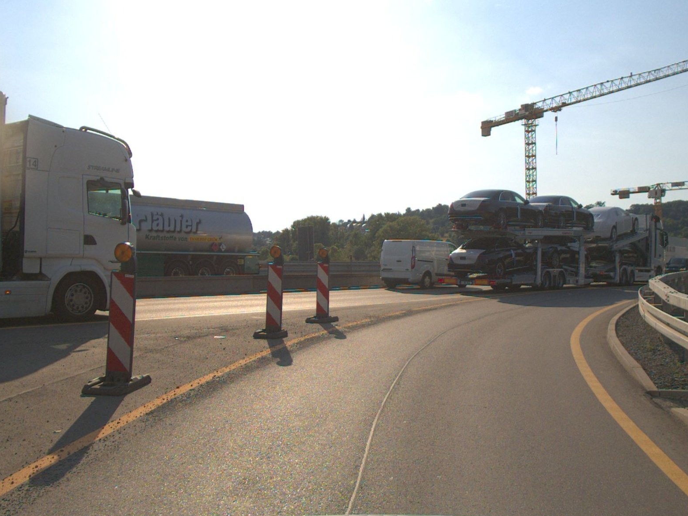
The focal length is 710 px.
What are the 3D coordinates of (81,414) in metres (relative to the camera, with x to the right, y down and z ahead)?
(-2.56, 1.46, 6.96)

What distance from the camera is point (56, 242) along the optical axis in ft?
44.8

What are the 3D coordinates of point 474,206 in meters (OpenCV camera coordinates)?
(4.84, -1.83, 26.32)

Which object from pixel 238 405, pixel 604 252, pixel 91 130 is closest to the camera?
pixel 238 405

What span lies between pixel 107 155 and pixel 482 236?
18934 mm

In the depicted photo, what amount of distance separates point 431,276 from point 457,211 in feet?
13.5

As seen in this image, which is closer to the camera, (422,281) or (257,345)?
(257,345)

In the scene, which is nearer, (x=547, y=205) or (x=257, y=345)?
(x=257, y=345)

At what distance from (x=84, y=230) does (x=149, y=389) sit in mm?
7344

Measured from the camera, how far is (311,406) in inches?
272

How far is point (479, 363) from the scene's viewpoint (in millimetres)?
9692

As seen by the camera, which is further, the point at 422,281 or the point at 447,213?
the point at 422,281

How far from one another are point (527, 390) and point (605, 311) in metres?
11.2

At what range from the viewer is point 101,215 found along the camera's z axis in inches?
621

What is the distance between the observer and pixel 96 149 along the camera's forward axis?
1434 cm

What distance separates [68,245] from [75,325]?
157cm

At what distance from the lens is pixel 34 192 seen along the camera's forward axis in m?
13.3

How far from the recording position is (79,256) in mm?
14044

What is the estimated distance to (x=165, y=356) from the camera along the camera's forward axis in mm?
9858

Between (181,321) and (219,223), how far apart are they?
1551cm

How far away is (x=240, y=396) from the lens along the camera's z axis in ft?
24.2

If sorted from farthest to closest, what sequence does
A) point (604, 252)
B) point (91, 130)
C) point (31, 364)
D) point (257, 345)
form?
point (604, 252) > point (91, 130) > point (257, 345) > point (31, 364)

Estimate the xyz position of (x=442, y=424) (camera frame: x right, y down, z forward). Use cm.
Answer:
(90, 145, 648)
